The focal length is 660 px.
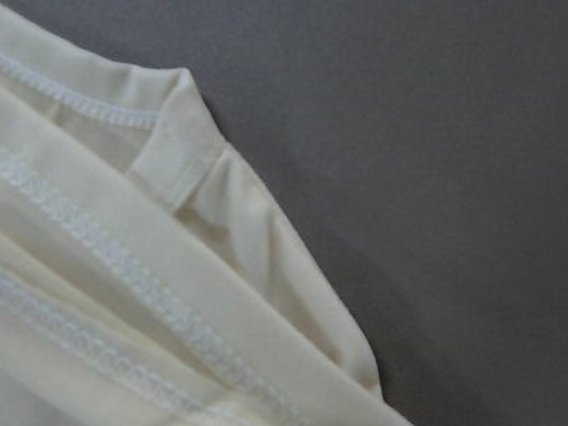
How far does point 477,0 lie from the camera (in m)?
0.174

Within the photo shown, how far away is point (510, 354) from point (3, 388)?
0.421 ft

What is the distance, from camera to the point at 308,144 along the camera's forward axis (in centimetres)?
17.5

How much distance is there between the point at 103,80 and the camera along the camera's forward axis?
0.182 metres

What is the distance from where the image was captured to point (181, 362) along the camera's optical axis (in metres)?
0.166

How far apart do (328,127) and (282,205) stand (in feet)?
0.079

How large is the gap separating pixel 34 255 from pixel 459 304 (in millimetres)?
110

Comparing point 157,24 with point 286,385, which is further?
point 157,24

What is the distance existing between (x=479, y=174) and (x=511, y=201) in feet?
0.036

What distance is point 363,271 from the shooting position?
16.9cm

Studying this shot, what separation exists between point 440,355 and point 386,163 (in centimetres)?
5.1

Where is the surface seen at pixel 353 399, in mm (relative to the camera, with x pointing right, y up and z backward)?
(17, -45, -158)

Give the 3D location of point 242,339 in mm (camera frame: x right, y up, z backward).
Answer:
(-10, -31, -164)

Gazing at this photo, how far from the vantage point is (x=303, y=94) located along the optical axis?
0.578ft

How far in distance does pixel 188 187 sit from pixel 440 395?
0.083 meters

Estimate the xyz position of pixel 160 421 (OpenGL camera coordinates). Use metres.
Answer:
(-0.030, -0.051, -0.164)

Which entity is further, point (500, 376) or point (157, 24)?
point (157, 24)

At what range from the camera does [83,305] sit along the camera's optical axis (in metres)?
0.172

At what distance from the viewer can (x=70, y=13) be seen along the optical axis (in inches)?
7.33

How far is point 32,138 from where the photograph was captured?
179 mm
